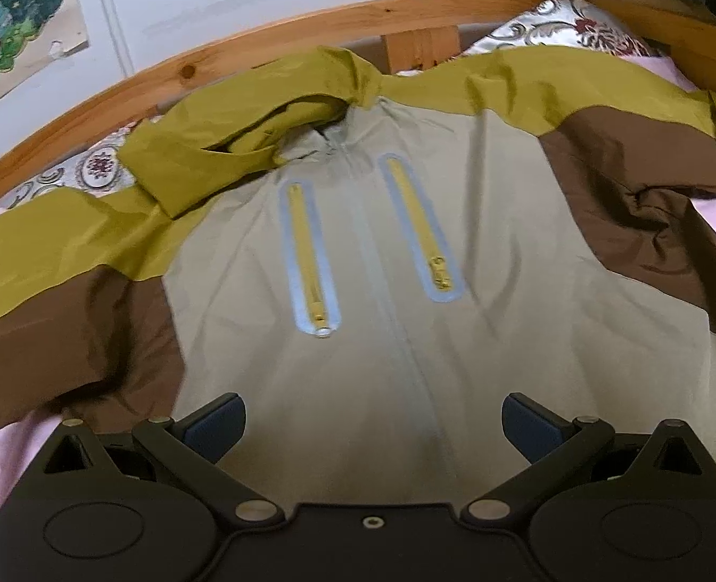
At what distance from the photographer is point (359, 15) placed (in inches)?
18.01

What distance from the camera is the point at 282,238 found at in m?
0.314

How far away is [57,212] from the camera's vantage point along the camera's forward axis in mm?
296

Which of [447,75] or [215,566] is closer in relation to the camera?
[215,566]

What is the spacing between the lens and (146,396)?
25.6 cm

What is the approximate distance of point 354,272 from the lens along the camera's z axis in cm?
29.4

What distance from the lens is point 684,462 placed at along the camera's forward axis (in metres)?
0.063

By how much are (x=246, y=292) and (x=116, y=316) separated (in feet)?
0.360

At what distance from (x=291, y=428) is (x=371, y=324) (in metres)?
0.092

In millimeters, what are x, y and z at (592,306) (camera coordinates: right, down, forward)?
(158, 10, 238)

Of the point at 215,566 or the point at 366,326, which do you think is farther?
the point at 366,326

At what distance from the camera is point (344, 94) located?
1.361 feet

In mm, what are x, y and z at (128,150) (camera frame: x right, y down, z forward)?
(-238, -146, 345)

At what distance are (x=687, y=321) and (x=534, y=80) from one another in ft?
0.934

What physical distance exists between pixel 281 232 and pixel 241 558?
0.939 ft

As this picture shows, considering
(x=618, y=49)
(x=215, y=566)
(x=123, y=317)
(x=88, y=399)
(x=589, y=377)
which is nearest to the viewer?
(x=215, y=566)

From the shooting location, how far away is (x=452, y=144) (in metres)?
0.364

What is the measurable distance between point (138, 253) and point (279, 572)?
34.4cm

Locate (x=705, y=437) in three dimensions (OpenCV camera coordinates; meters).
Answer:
(0.198, 0.083, 0.151)

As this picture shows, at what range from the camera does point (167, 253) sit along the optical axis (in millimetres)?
351

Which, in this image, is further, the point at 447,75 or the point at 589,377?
the point at 447,75

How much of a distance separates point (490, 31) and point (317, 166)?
15.59 inches

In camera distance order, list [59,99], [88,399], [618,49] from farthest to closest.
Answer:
[59,99], [618,49], [88,399]
